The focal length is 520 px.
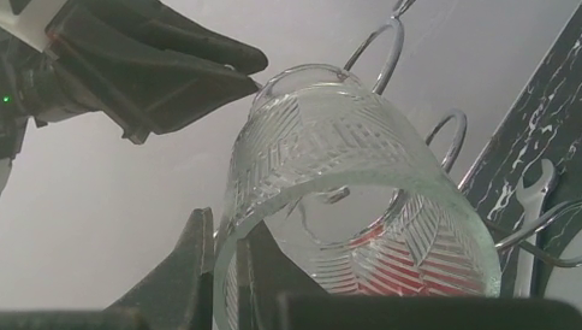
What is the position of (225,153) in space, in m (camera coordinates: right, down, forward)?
(-0.097, -0.017, 0.752)

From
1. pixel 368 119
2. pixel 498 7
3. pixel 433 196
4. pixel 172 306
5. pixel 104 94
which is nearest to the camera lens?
pixel 172 306

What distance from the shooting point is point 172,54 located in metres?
0.310

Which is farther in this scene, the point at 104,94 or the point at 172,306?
the point at 104,94

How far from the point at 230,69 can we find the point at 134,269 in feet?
1.753

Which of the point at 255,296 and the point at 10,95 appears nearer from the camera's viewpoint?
the point at 255,296

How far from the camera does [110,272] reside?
758 mm

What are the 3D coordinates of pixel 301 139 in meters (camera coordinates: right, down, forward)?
(0.002, -0.007, 0.138)

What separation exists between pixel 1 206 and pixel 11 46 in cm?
45.4

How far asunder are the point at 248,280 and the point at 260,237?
0.025m

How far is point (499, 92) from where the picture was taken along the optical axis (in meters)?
0.772

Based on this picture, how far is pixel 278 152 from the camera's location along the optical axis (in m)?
0.137

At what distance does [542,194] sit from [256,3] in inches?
17.37

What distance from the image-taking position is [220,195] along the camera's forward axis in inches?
29.86

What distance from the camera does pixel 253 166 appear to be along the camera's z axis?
0.138m

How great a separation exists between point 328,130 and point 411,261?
0.156 ft

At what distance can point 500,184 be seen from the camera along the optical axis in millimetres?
597

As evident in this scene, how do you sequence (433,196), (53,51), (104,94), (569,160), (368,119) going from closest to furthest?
(433,196)
(368,119)
(53,51)
(104,94)
(569,160)

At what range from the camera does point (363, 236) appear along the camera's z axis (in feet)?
0.564

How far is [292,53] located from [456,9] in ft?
0.778

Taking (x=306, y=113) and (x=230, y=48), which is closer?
(x=306, y=113)

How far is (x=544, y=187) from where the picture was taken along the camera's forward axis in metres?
0.510

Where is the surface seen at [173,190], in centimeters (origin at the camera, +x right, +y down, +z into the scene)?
(-17.3, 3.8, 75.2)
